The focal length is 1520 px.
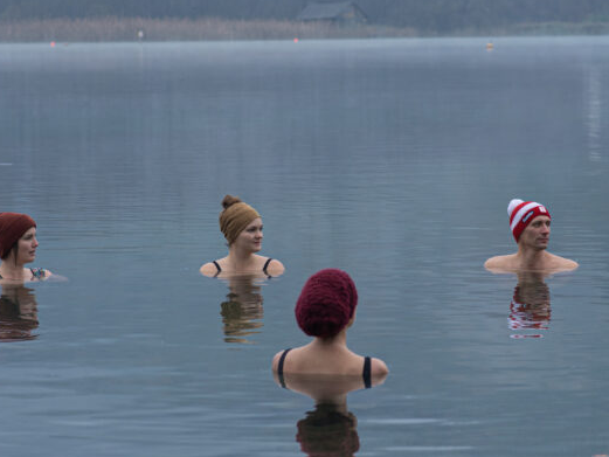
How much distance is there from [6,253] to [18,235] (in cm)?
37

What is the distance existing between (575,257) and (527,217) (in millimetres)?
2467

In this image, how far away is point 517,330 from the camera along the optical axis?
630 inches

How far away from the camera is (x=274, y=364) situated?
13813 millimetres

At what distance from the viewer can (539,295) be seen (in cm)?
1811

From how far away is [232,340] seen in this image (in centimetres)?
1573

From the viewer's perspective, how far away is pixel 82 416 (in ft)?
41.5

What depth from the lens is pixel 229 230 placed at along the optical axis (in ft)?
61.7

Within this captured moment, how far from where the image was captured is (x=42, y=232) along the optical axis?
24.1 m

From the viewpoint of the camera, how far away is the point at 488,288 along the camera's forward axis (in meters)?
18.5

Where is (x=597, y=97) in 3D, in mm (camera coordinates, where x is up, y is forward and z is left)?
(5078, 58879, -11379)

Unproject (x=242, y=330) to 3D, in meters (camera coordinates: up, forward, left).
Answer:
(-1.09, 16.29, 0.66)

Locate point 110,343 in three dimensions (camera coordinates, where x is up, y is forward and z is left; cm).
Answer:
(-118, 1569, 200)

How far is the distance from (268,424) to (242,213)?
647 centimetres

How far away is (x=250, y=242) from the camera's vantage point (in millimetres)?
18919

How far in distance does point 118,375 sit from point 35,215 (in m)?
12.3

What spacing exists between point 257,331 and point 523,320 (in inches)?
114
